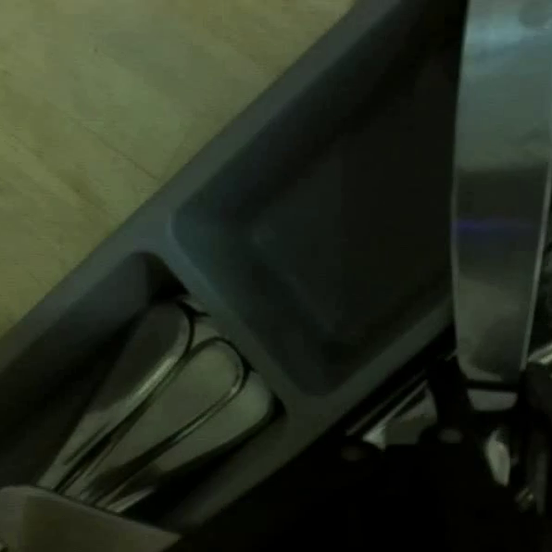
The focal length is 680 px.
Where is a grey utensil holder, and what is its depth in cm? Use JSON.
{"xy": [305, 420], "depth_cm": 17.4}
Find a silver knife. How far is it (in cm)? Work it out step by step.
Location: (507, 185)
Endpoints: (452, 184), (550, 192)
Span in the image = sqrt((550 - 452)^2 + (192 - 184)^2) = 98 px
Real span ≈ 1.9 cm
Depth = focal length * real span / span in the image = 680 * 1.9 / 98 = 13.2 cm
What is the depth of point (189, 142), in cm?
21.6
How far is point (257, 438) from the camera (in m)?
0.21
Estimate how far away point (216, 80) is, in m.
0.21
